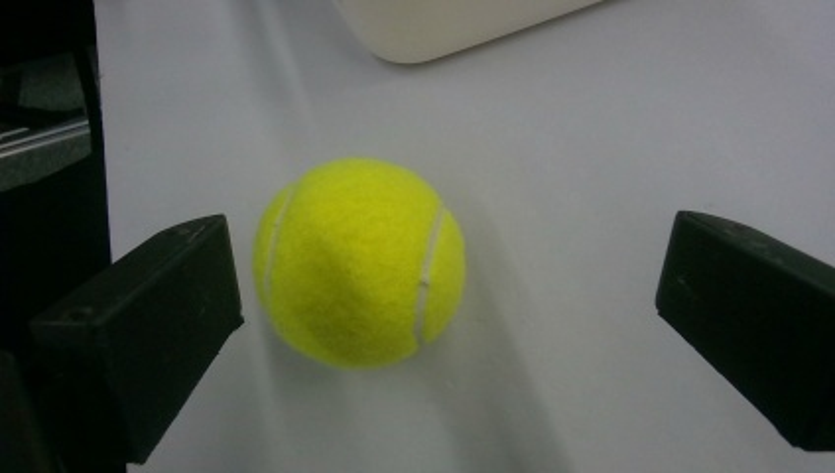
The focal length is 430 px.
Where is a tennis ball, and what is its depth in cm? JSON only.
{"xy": [357, 259], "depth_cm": 10.9}
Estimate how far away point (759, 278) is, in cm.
6.8
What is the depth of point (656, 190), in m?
0.191
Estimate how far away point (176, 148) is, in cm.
21.1
